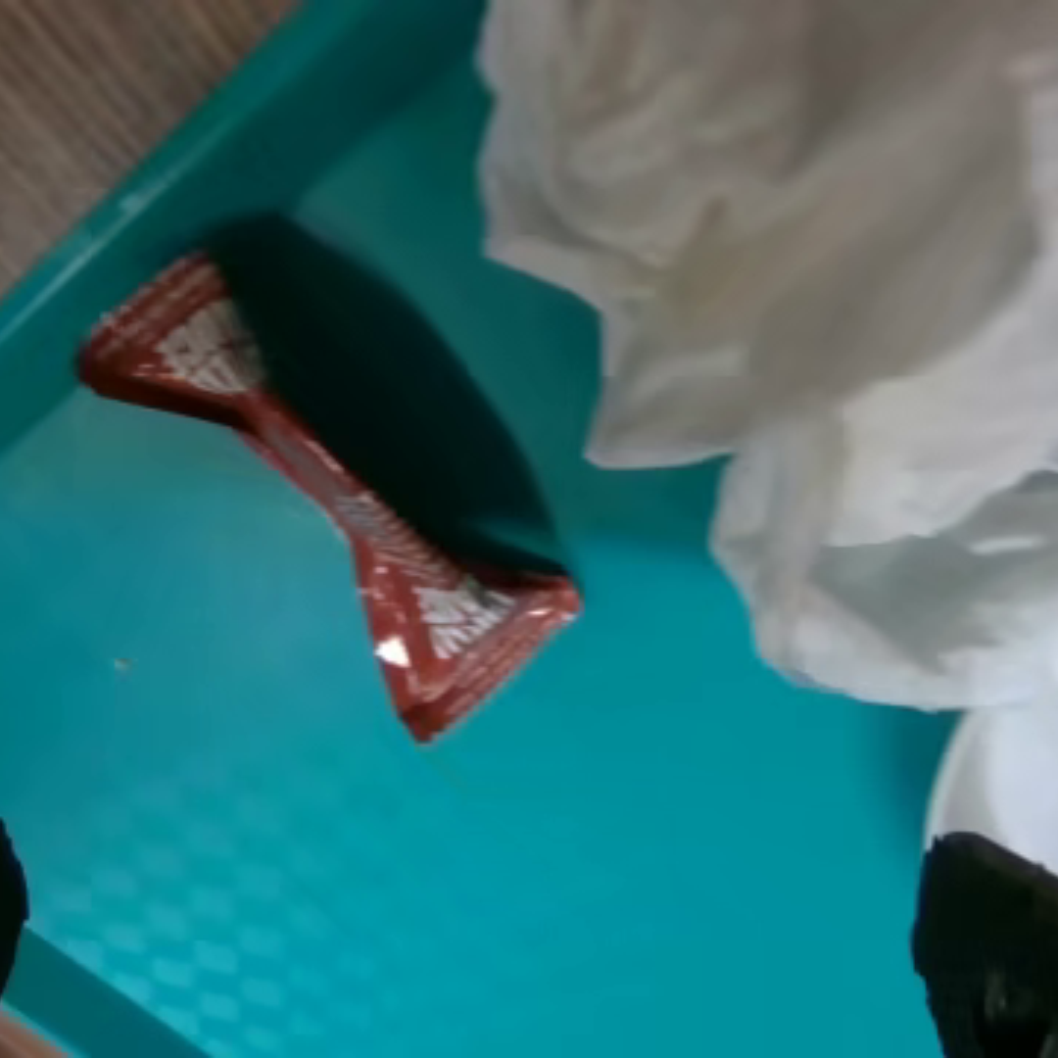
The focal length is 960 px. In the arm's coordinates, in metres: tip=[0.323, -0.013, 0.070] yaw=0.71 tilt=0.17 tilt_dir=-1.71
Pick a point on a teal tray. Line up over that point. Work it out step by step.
Teal tray: at (606, 880)
Where the gripper would land: (525, 491)
Error right in the picture: about 0.021 m
Error up in the picture: about -0.096 m
Picture right, in the arm's axes = (cos(yaw), sin(yaw)) = (cos(0.71), sin(0.71)) = (0.758, 0.652)
Picture up, in the arm's axes = (-sin(yaw), cos(yaw)) = (-0.652, 0.758)
Move = error right * picture right + error up * picture up = 0.021 * (0.758, 0.652) + (-0.096) * (-0.652, 0.758) = (0.079, -0.059) m
New position = tip + move = (0.323, -0.013) + (0.079, -0.059) = (0.402, -0.072) m
Distance to move = sqrt(0.079^2 + (-0.059)^2) = 0.099 m
Lined up to begin with (within 0.02 m)? 0.099 >= 0.02, so no
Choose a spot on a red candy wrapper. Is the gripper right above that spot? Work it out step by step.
Red candy wrapper: at (462, 621)
Where the gripper would land: (525, 491)
Error right in the picture: about -0.008 m
Error up in the picture: about -0.013 m
Picture right, in the arm's axes = (cos(yaw), sin(yaw)) = (cos(0.71), sin(0.71)) = (0.758, 0.652)
Picture up, in the arm's axes = (-sin(yaw), cos(yaw)) = (-0.652, 0.758)
Move = error right * picture right + error up * picture up = -0.008 * (0.758, 0.652) + (-0.013) * (-0.652, 0.758) = (0.002, -0.015) m
New position = tip + move = (0.323, -0.013) + (0.002, -0.015) = (0.325, -0.028) m
Distance to move = sqrt(0.002^2 + (-0.015)^2) = 0.015 m
Lined up (within 0.02 m)? 0.015 < 0.02, so yes
